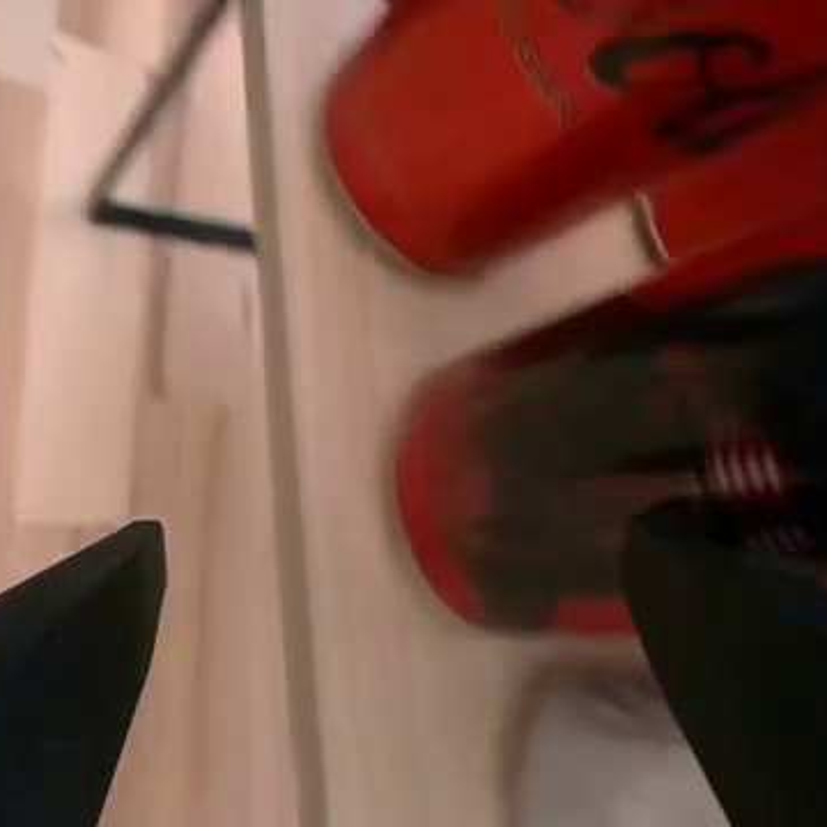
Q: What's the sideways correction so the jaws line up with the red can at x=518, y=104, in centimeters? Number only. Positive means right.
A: 2.3
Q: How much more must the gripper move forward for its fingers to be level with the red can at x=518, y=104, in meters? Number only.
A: 0.048
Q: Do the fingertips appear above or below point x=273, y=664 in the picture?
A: above
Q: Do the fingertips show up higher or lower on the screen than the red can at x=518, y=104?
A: lower
